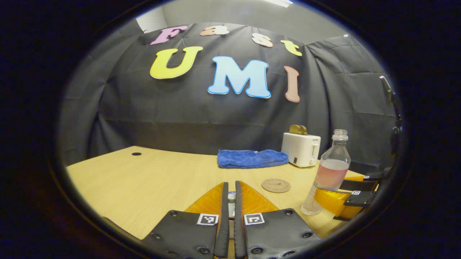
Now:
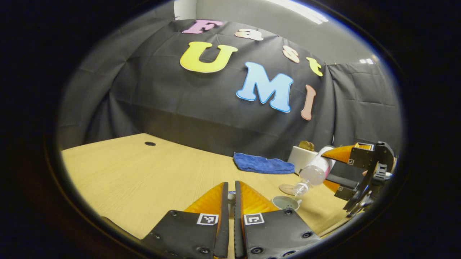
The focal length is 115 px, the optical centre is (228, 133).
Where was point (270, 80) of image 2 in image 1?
[242, 69]
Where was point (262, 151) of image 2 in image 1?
[248, 144]
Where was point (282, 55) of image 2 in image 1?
[252, 43]
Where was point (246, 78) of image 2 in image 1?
[215, 73]
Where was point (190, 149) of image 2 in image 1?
[174, 154]
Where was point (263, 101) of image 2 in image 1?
[237, 91]
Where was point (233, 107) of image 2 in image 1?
[208, 104]
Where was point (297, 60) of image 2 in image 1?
[270, 44]
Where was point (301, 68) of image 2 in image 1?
[276, 51]
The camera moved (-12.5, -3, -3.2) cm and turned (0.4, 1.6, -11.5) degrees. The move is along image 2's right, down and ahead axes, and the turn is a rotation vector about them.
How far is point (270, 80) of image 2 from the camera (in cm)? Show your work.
In image 1: (242, 69)
Lens distortion: too large to triangulate
Depth ≈ 68.7 cm
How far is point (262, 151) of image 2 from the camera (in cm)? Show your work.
In image 1: (248, 144)
Lens distortion: small
With the camera's turn undone = (248, 144) rotated by (-0.4, -1.6, 11.5) degrees = (242, 148)
Parallax in x = 242 - 262 = -20 px
Pixels from centre = 242 - 228 = 14 px
Depth = (focal length × move right - pixels from centre × move ahead) / parallax = (115 × (-12.5) - 14 × (-3.2)) / (-20) = (-1437.5 - (-44.8)) / (-20) = -1392.7 / (-20) = 69.6 cm
